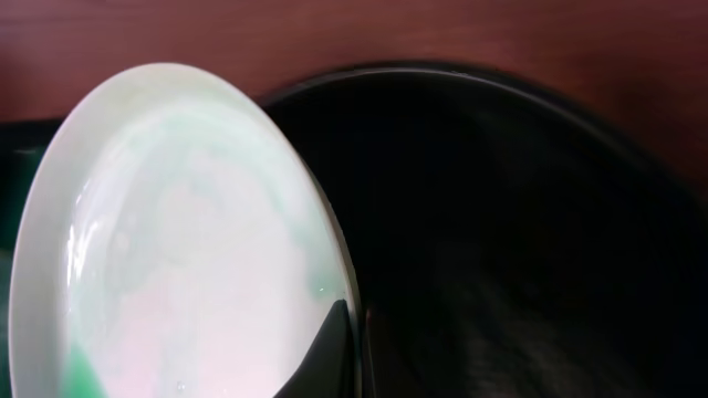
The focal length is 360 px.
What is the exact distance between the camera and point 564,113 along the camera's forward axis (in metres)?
0.18

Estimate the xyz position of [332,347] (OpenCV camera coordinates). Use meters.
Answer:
(-0.003, 0.028, 0.067)

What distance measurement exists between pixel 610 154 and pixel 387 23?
0.16m

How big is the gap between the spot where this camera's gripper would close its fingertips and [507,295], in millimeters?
116

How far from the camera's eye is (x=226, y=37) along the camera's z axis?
0.30 meters

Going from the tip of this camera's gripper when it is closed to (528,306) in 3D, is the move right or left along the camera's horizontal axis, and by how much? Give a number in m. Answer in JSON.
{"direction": "right", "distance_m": 0.087}

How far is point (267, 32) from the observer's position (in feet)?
0.95

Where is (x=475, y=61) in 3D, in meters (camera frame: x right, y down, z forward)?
(0.077, -0.085, 0.222)

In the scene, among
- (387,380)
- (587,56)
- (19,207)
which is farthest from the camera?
(19,207)

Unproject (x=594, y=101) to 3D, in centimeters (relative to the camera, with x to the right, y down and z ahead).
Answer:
(13.3, -5.3, 19.4)

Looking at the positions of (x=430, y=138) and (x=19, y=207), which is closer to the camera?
(x=430, y=138)

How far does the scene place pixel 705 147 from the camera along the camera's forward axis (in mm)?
171

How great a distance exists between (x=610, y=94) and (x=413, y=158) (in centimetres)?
11.0

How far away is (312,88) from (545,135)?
0.466 ft

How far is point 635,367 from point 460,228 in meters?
0.10

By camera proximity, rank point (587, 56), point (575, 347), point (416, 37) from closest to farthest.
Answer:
point (575, 347)
point (587, 56)
point (416, 37)

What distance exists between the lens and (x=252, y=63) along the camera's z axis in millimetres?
286

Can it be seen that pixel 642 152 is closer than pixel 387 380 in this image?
No

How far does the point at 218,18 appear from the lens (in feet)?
1.03

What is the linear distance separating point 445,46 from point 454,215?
113mm

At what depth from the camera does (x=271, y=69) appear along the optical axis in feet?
0.91

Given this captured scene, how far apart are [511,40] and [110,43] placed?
0.38 meters

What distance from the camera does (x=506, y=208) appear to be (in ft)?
0.62

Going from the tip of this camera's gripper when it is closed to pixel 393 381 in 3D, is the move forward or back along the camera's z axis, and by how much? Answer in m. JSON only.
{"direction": "back", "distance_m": 0.038}

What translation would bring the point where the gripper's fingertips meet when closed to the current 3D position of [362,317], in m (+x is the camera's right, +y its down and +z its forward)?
(0.003, -0.008, -0.014)

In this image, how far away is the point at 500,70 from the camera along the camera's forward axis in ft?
0.70

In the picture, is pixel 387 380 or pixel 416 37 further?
pixel 416 37
